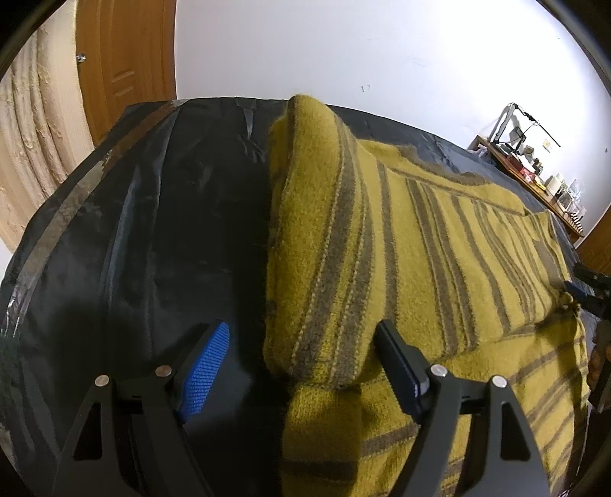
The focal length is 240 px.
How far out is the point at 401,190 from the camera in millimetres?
193

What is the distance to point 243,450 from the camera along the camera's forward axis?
0.300ft

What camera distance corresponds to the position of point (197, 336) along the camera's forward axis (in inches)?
4.84

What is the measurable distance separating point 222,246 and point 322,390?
0.11 m

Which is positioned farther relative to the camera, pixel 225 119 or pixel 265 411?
pixel 225 119

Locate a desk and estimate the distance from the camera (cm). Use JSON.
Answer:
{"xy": [126, 237], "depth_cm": 14.5}

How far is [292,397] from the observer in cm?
9.2

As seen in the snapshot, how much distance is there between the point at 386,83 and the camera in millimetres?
1065

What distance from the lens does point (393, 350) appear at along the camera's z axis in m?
0.09

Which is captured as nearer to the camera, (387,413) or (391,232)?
(387,413)

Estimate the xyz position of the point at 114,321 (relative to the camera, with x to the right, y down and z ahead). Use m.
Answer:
(-0.118, 0.037, 0.112)

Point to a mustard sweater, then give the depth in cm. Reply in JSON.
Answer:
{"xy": [401, 244], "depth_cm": 15.4}

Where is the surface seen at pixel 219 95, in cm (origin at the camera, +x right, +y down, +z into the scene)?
(-51.0, -104.3, 114.2)

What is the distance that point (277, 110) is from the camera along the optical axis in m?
0.30

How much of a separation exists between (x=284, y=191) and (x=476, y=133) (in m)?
1.93

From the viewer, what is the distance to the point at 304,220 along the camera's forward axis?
0.372 feet

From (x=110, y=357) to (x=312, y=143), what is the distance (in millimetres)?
175

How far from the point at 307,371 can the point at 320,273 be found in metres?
0.04

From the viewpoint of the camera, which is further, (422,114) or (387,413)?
(422,114)
